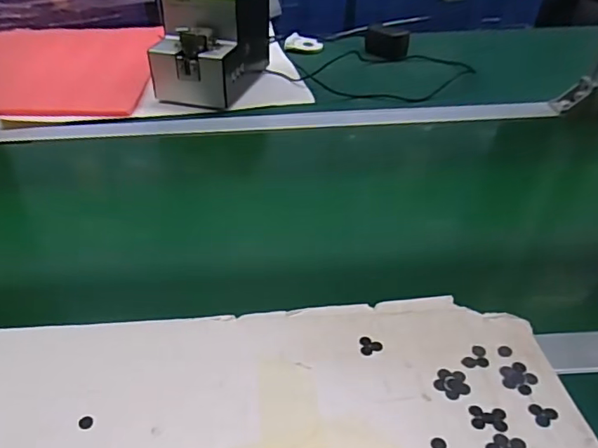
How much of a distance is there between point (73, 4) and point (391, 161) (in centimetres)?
77.5

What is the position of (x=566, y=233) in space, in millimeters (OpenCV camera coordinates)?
(456, 26, 942)

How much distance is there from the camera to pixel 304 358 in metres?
0.405

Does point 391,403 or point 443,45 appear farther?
point 443,45

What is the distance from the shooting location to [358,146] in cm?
128.2

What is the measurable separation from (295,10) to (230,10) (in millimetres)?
419

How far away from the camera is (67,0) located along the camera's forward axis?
104.0 cm

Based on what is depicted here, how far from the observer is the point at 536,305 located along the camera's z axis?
0.995m

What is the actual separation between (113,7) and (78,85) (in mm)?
286

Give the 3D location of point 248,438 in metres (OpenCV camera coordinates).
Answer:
(-0.037, 0.155, 0.341)

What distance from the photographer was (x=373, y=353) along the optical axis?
1.363ft

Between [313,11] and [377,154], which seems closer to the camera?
[313,11]

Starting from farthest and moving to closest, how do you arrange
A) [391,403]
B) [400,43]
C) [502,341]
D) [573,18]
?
[573,18] > [400,43] > [502,341] > [391,403]

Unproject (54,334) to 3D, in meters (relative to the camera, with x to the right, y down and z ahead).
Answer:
(-0.215, 0.097, 0.407)

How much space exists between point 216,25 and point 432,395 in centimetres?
61.7

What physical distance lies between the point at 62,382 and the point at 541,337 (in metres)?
0.571

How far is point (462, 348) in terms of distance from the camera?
1.393 feet

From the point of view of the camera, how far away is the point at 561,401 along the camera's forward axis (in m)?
0.388

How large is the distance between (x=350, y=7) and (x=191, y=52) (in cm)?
52.1

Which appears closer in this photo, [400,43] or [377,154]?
[400,43]

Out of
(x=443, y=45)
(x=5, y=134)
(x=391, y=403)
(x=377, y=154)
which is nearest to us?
(x=391, y=403)

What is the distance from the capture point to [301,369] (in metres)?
0.393

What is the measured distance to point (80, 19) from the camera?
1.061 m
